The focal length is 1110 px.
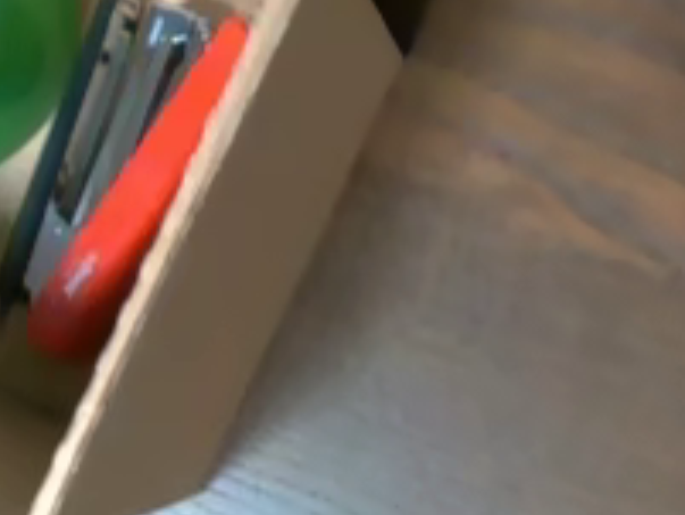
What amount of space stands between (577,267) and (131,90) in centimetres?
13.0

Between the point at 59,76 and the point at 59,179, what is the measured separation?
1.20 inches

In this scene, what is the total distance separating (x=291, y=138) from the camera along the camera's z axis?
241 mm

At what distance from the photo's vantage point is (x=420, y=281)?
0.299m

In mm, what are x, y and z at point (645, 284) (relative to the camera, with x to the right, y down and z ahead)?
(77, 7, 287)

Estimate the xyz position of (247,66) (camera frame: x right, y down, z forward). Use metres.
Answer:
(-0.018, -0.035, 0.206)

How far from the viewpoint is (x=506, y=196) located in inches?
11.67

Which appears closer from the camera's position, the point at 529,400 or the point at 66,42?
the point at 529,400

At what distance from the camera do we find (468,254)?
0.974 feet

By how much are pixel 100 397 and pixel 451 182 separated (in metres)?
0.129

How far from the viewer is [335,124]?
270 millimetres

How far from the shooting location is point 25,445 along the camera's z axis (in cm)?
27.5

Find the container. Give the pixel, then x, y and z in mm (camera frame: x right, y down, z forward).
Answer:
(199, 383), at (-34, 30, 259)

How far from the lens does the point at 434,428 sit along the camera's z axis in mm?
295

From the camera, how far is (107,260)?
0.931 ft
